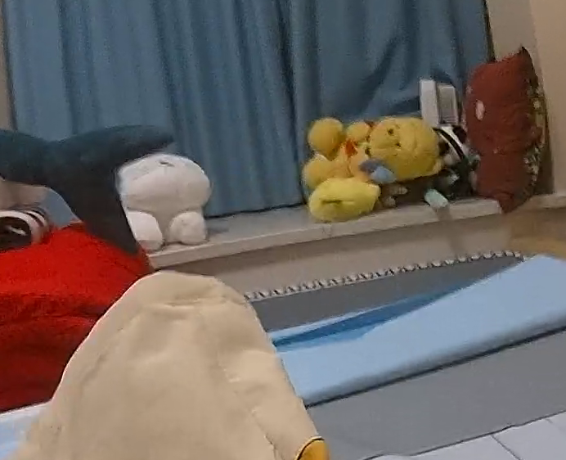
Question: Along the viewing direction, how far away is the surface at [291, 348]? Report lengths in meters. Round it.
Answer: I'd estimate 0.91 meters.

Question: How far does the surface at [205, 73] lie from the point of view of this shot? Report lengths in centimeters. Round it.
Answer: That's 199 centimeters.

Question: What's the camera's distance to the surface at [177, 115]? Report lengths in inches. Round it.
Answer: Maybe 78 inches.

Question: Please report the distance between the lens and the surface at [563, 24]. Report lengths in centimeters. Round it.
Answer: Close to 137 centimeters.

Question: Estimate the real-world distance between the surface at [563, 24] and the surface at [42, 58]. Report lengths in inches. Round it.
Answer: About 62 inches.

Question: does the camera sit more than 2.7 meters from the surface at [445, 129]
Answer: No.

